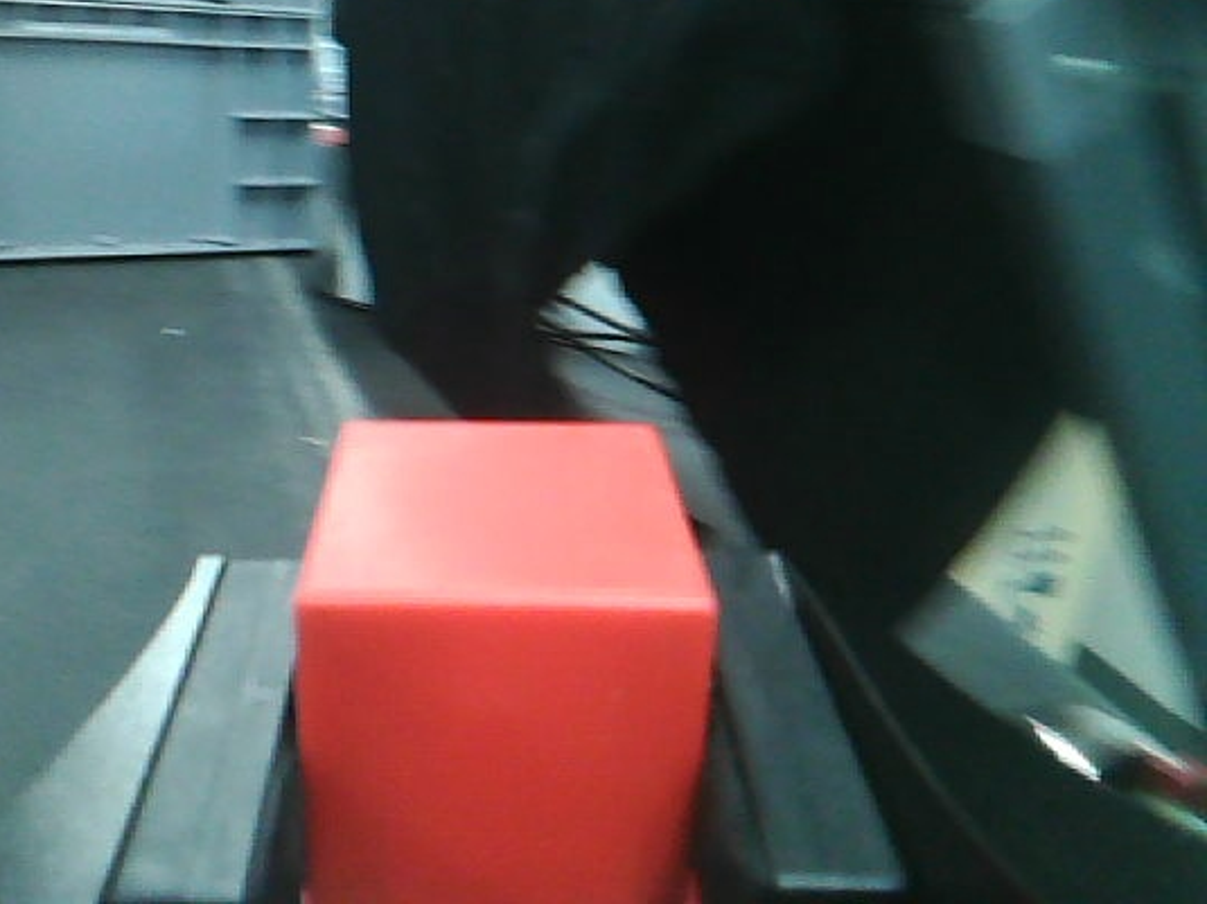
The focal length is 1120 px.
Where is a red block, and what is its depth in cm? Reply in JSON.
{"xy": [508, 600], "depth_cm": 8.1}
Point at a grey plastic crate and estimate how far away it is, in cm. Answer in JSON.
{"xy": [25, 127], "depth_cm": 89.2}
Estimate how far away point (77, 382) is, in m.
0.838
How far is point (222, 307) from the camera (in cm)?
101.0
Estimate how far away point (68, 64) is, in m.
0.923
